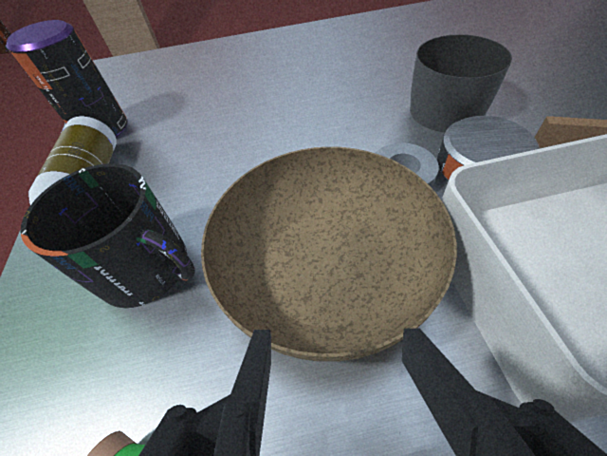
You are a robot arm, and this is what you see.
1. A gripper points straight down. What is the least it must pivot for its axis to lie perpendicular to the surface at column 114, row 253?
around 90 degrees
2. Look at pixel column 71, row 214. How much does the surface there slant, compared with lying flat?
around 90 degrees
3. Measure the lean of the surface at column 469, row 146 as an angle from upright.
around 90 degrees
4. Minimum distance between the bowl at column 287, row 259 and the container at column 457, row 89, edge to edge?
around 125 mm
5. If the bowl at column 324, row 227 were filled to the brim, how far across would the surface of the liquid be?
around 178 mm
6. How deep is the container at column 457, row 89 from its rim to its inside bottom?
around 65 mm
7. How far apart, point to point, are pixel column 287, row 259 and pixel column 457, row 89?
around 243 mm
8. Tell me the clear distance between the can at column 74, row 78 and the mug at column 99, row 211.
around 168 mm
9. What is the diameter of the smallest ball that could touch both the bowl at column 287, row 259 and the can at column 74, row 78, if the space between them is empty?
around 241 mm
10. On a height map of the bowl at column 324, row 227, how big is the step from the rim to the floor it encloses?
around 52 mm
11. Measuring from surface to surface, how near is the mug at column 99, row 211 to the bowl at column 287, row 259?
around 11 mm
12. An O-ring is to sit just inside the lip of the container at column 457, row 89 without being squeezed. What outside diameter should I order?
around 92 mm
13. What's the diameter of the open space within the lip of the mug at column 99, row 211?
around 79 mm
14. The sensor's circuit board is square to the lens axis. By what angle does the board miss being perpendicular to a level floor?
around 53 degrees
